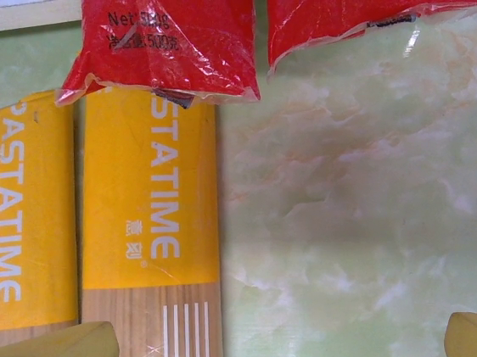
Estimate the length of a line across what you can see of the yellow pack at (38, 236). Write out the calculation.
Physical size ≈ 14.5 cm
Edges: (38, 94), (38, 325)
Size in pixels = 325 - 94 = 231 px
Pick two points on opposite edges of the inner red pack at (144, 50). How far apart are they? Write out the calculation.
Physical size ≈ 6.9 cm
Edges: (81, 52), (253, 49)
Size in pixels = sqrt((253 - 81)^2 + (52 - 49)^2) = 172 px
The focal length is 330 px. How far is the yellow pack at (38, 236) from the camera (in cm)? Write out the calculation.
Depth = focal length * physical size / size in pixels = 330 * 14.5 / 231 = 20.7 cm
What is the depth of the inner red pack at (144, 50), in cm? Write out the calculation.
Depth = focal length * physical size / size in pixels = 330 * 6.9 / 172 = 13.2 cm
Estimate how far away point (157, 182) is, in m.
0.192
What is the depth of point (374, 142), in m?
0.212
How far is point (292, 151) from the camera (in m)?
0.216
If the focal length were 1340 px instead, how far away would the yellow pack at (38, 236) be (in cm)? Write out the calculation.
Depth = focal length * physical size / size in pixels = 1340 * 14.5 / 231 = 84.1 cm
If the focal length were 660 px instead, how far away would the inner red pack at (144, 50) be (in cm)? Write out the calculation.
Depth = focal length * physical size / size in pixels = 660 * 6.9 / 172 = 26.5 cm
